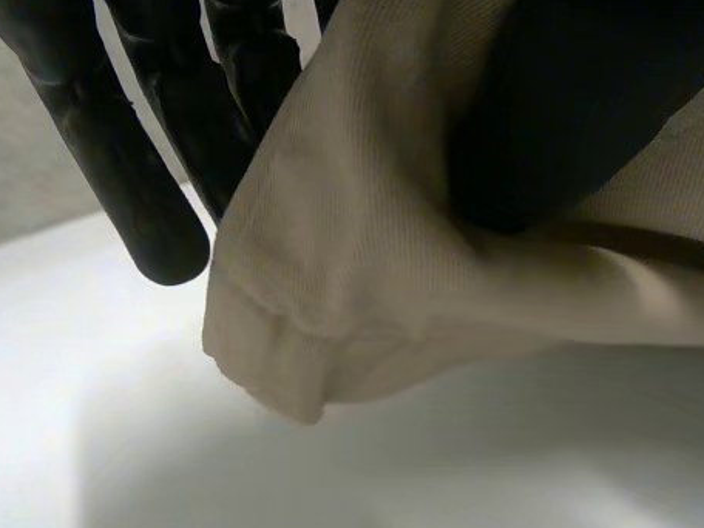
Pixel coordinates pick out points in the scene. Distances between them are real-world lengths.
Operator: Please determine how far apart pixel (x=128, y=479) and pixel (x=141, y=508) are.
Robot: approx. 2.0 cm
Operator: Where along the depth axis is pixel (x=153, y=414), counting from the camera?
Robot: approx. 28.6 cm
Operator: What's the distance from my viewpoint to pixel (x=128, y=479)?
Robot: approx. 25.1 cm
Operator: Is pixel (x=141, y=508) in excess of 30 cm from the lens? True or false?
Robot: false
